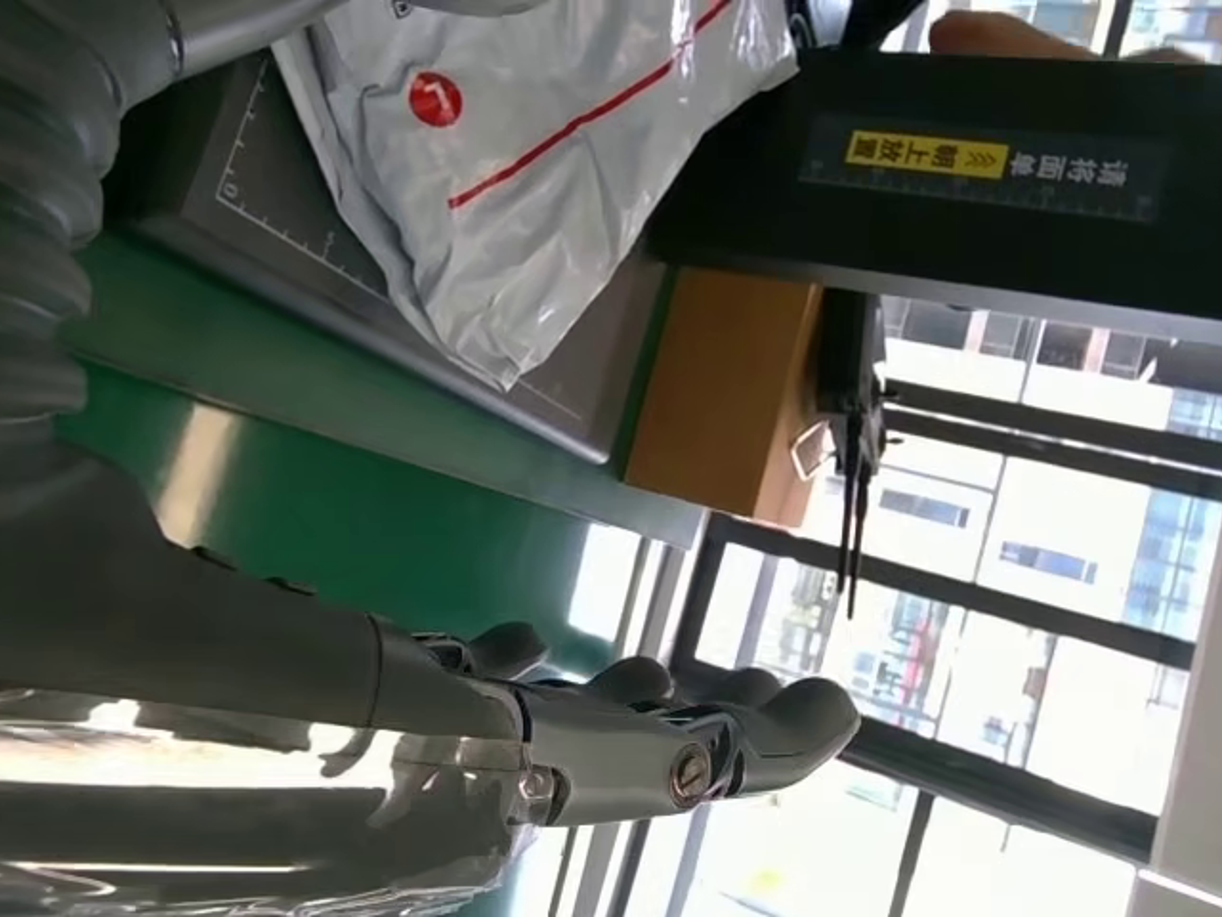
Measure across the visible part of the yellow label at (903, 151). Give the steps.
Physical span ≈ 9.4 cm
Edges: (849, 146), (1005, 162)
Span in pixels = √((1005 - 849)² + (162 - 146)²) = 157 px
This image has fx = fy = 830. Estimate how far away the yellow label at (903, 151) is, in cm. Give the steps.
Depth = focal length · physical span / span in pixels = 830 · 9.4 / 157 = 49.7 cm
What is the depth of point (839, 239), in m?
0.519
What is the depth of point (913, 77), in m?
0.514
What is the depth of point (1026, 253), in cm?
47.6
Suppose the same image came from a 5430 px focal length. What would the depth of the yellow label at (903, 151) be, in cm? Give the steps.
Depth = focal length · physical span / span in pixels = 5430 · 9.4 / 157 = 325.1 cm
